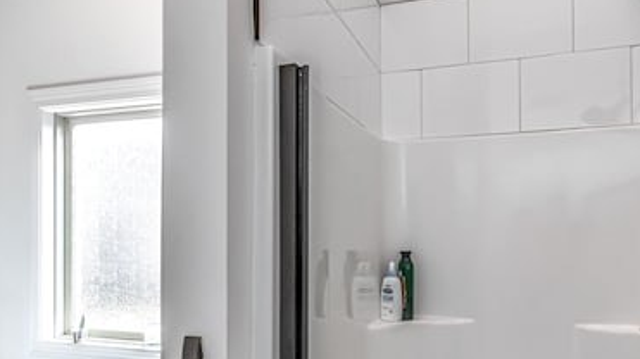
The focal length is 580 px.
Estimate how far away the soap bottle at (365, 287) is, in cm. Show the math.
Edges: (365, 260), (365, 321)
True size: about 14.2 cm
Size in the image = 321 - 260 = 61 px
Distance = focal length * true size / size in the image = 580 * 14.2 / 61 = 135.0 cm
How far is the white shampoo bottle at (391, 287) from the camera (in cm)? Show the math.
Edges: (392, 260), (391, 322)
True size: about 15.5 cm
Size in the image = sqrt((392 - 391)^2 + (322 - 260)^2) = 62 px
Distance = focal length * true size / size in the image = 580 * 15.5 / 62 = 145.0 cm
